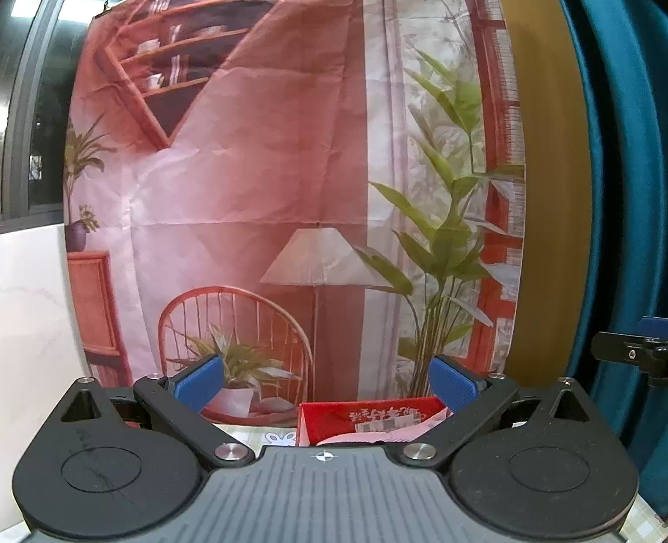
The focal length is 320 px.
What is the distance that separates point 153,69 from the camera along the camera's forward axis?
568 mm

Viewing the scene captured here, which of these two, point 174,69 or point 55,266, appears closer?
point 174,69

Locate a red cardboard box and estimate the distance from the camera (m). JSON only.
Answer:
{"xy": [353, 420], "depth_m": 0.544}

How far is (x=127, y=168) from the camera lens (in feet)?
2.037

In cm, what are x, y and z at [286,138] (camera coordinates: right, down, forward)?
(-9.4, -26.9, 60.6)

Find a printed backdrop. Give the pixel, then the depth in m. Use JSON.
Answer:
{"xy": [288, 185], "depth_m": 0.623}

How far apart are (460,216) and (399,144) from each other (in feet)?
0.646

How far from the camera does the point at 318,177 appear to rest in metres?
0.618

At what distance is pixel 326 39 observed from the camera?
55.5 centimetres

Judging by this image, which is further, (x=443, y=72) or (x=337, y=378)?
(x=337, y=378)

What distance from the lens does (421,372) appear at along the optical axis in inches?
29.20

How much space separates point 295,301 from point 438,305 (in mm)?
318

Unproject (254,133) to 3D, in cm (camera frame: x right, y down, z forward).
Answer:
(-16.3, -28.5, 60.5)

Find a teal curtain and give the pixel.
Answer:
[622, 207]

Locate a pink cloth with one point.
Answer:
(387,435)

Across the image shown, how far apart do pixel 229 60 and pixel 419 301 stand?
2.251ft

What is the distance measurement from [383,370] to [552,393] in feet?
2.239

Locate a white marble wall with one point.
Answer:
(27, 313)

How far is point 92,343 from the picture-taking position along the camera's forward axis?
0.714 metres

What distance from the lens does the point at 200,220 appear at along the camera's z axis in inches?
25.19

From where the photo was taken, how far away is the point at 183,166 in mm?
620
